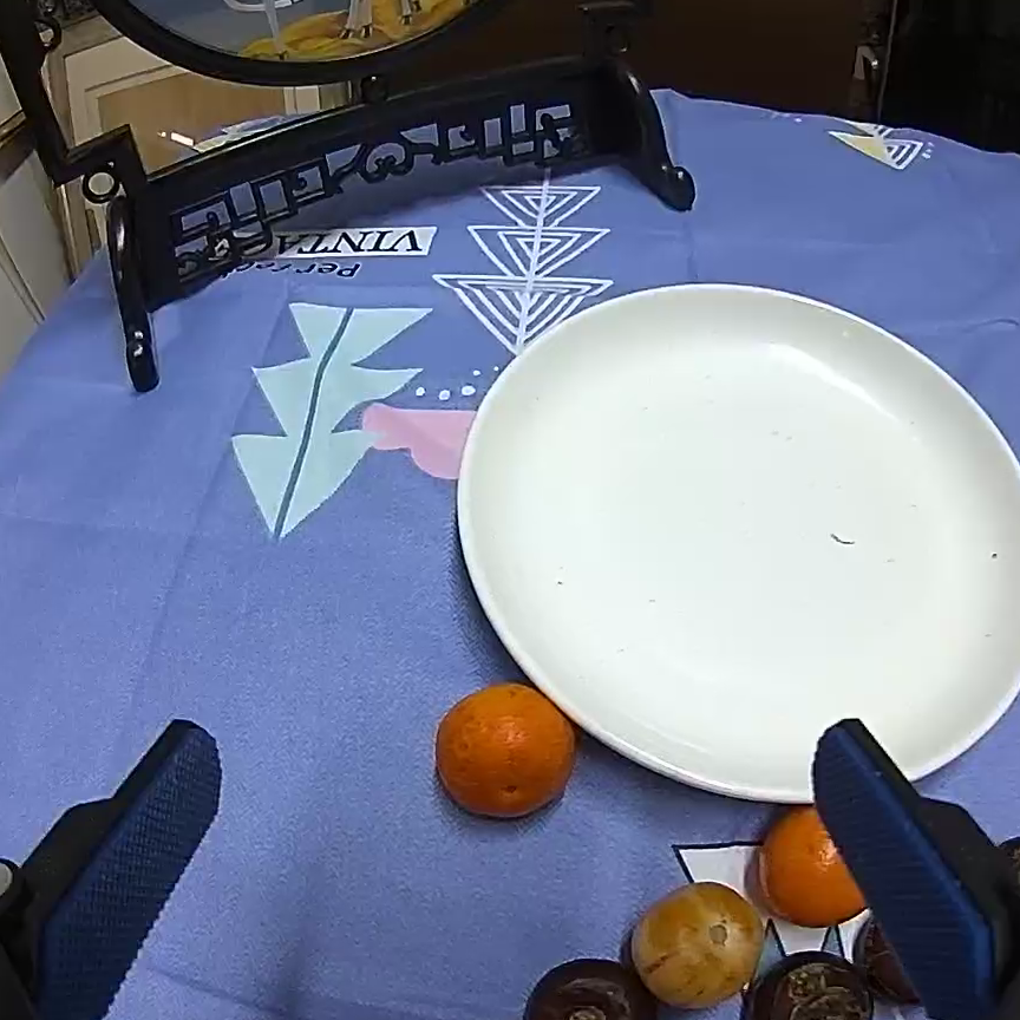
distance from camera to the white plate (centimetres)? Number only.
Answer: 30.2
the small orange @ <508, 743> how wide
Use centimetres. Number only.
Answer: 4.4
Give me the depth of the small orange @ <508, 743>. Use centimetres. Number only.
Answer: 21.9
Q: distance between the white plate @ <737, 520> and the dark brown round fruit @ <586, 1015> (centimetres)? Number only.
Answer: 20.6
